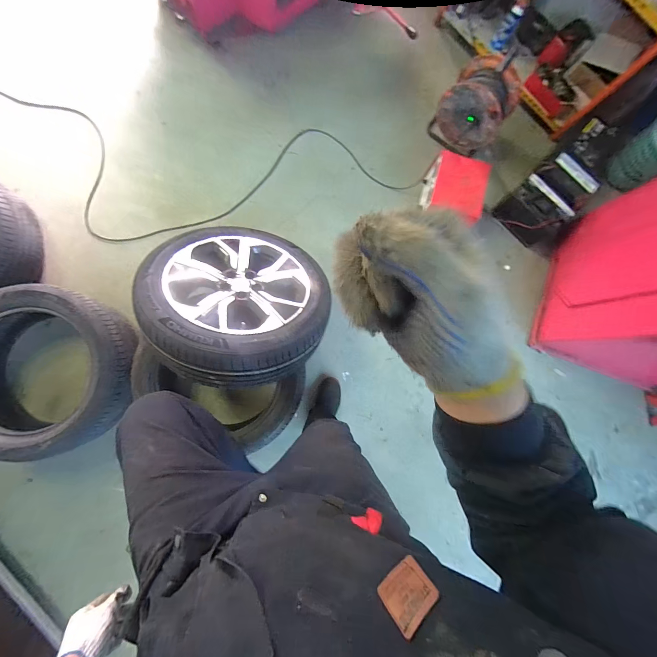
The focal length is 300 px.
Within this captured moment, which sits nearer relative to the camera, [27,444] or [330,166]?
[27,444]

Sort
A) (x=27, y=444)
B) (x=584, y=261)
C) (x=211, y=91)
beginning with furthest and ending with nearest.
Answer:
(x=211, y=91) → (x=584, y=261) → (x=27, y=444)

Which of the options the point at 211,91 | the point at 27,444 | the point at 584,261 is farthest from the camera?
the point at 211,91

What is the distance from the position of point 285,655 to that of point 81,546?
203.7 cm

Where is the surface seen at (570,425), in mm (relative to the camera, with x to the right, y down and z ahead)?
(1219, 488, 1510)

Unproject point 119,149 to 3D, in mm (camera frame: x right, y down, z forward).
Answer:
(-1043, -892, 1494)

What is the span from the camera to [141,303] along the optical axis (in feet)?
3.06

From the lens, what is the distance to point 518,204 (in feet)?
4.75

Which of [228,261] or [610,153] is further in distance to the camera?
[610,153]

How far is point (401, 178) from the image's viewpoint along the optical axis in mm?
1560

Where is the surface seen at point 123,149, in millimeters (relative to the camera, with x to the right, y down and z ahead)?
(-1023, -894, 1493)

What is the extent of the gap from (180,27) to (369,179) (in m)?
1.23

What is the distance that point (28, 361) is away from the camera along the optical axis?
4.711 feet

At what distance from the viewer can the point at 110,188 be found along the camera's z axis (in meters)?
1.50

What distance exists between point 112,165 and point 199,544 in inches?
70.94

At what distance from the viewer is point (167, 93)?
4.816ft

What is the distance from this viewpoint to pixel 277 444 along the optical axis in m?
1.25

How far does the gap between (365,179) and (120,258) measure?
1.31 m

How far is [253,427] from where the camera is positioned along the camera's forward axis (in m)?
1.16

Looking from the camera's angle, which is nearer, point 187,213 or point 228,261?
point 228,261

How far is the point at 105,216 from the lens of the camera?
1.50 meters

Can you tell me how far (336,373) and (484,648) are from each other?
1.33 meters

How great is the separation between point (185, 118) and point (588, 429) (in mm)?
2509
